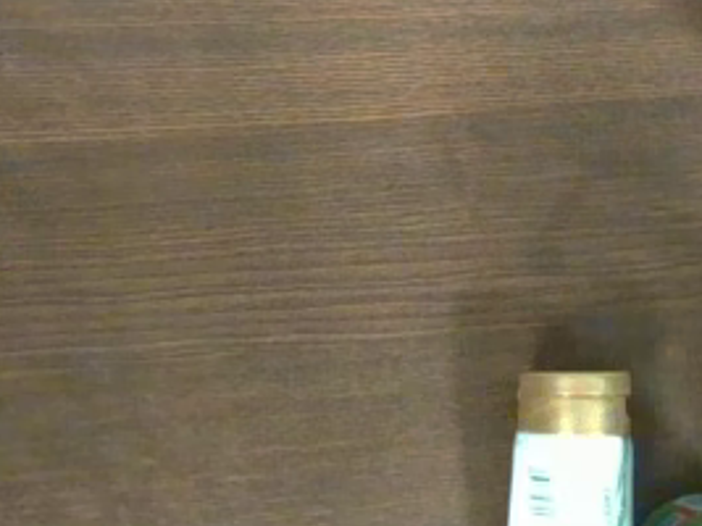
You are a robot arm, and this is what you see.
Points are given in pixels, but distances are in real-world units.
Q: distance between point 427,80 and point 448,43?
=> Estimated: 2.2 cm.
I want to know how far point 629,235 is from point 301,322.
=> Best guess: 16.2 cm.
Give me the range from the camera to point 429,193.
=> That's 40.5 cm.
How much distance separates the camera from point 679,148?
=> About 41.0 cm.
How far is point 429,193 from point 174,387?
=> It comes to 14.8 cm.
